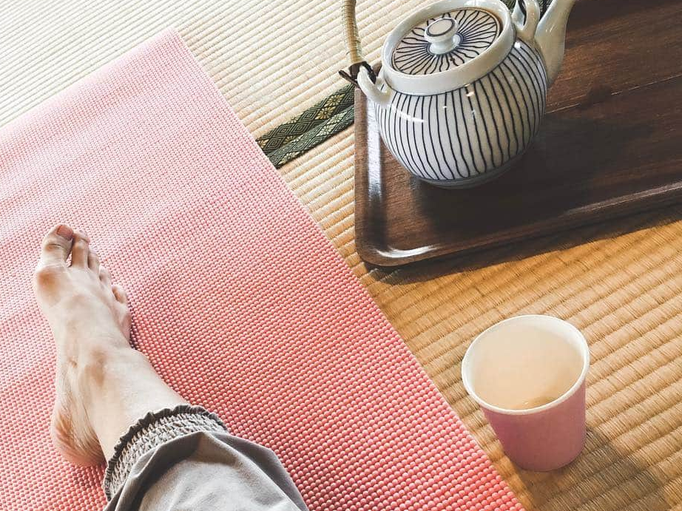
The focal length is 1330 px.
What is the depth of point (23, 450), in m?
1.04
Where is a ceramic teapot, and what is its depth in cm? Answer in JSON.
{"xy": [462, 66], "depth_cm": 89.4}
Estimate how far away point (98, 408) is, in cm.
96.7
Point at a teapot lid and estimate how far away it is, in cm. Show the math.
Position in the image: (447, 45)
Opposite edges: (384, 72), (509, 16)
Apparent size = sqrt((509 - 384)^2 + (72 - 16)^2) = 137 px
Actual size ≈ 9.4 cm
Distance from the camera = focal length * actual size / apparent size = 1330 * 9.4 / 137 = 91.3 cm
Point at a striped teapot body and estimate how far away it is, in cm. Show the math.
Position in the image: (469, 122)
Opposite edges: (395, 156), (547, 84)
Apparent size = sqrt((547 - 395)^2 + (156 - 84)^2) = 168 px
Actual size ≈ 11.8 cm
Distance from the camera = focal length * actual size / apparent size = 1330 * 11.8 / 168 = 93.4 cm
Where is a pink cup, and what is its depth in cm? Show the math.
Position in the image: (531, 388)
Opposite edges: (512, 316), (552, 469)
Apparent size = sqrt((552 - 512)^2 + (469 - 316)^2) = 158 px
Actual size ≈ 10.2 cm
Distance from the camera = focal length * actual size / apparent size = 1330 * 10.2 / 158 = 85.9 cm
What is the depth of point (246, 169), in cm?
115.8
